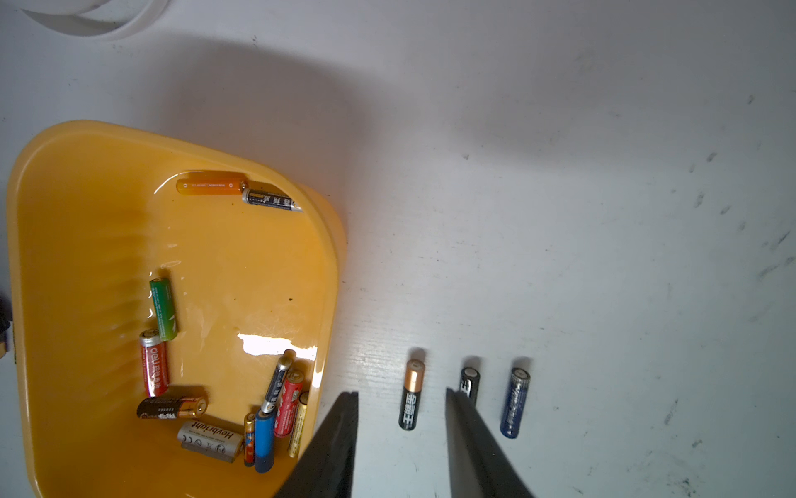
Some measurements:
- Looking at the image, how far left or right of the fingertips is the orange battery at (200, 182)? Answer in a sentence.
- I need to move sideways to line up with the orange battery at (200, 182), and the move is 0.130 m left.
- The blue battery at (520, 377) closer than 0.062 m to the fingertips?
- No.
- Is moving up or moving down in the wrist cam view what aims the gripper at the orange battery at (200, 182)? Answer in a sentence.
- To line up on the orange battery at (200, 182), the camera view shows the gripper should go up.
- By how much should the gripper move forward to bring its tips level with the green battery at (161, 286)? Answer in a sentence.
- The approach-axis offset between the TCP and the green battery at (161, 286) is 0.102 m.
- The gripper needs to line up with the green battery at (161, 286); what side-to-side move does that take? Answer in a sentence.
- With respect to the gripper tips, the lateral displacement of the green battery at (161, 286) is 0.169 m left.
